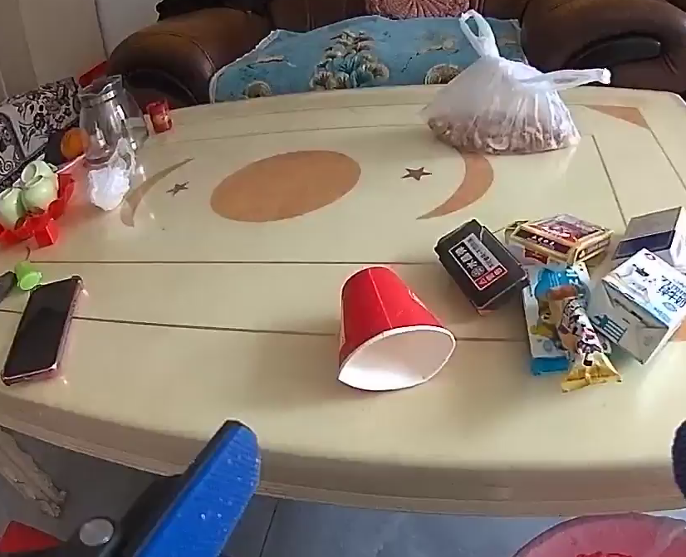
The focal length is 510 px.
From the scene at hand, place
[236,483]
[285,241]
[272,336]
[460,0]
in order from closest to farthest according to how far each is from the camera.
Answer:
1. [236,483]
2. [272,336]
3. [285,241]
4. [460,0]

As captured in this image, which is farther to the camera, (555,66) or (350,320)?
(555,66)

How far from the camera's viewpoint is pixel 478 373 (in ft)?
1.234

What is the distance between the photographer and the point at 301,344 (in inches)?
17.31

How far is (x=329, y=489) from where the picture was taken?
362 mm

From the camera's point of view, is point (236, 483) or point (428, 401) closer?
point (236, 483)

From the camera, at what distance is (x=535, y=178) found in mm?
590

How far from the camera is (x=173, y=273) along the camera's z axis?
56.5cm

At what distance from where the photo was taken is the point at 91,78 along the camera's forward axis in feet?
7.713

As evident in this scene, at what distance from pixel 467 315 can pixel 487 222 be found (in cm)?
14.6

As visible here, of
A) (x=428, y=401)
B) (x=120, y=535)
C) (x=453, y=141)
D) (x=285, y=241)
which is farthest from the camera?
(x=453, y=141)

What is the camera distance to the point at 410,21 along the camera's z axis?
4.883 ft

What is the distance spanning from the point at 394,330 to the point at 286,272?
204mm

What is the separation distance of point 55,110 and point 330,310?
6.311ft

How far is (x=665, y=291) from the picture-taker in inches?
13.03

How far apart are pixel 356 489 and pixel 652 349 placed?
24.0cm

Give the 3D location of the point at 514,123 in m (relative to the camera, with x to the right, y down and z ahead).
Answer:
(0.223, -0.211, 0.635)

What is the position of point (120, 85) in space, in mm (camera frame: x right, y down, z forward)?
(-436, -350, 852)

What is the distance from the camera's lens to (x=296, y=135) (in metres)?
0.820

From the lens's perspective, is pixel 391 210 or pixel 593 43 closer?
pixel 391 210

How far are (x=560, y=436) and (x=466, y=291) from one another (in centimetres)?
14.5

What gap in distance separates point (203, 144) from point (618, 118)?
70.9 cm

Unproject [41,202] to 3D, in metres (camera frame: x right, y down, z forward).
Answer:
(-0.509, -0.121, 0.736)
